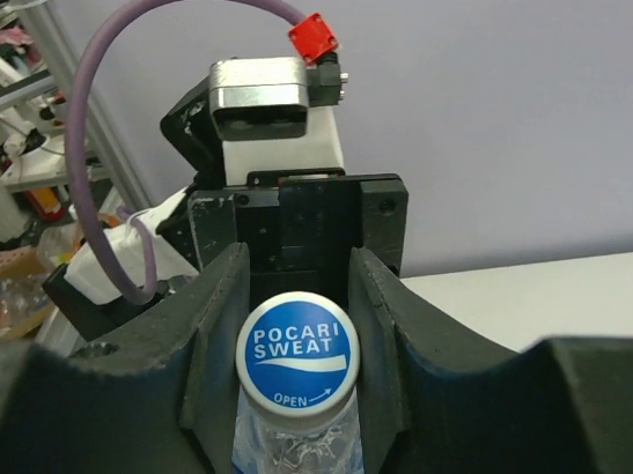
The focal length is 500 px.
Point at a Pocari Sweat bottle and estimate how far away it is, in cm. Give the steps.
Position in the image: (277, 416)
Opposite edges: (241, 382), (354, 382)
Size in pixels = 354 - 241 = 113 px
True size ≈ 2.5 cm
Distance = focal length × true size / size in pixels = 500 × 2.5 / 113 = 11.1 cm
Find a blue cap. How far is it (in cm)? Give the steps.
Position in the image: (296, 361)
Opposite edges: (275, 423), (318, 295)
Size in pixels = √((318 - 275)² + (423 - 295)²) = 135 px
True size ≈ 3.1 cm
Distance = focal length × true size / size in pixels = 500 × 3.1 / 135 = 11.5 cm
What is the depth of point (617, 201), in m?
0.72
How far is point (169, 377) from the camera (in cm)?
6.4
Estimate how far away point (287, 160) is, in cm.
25.4
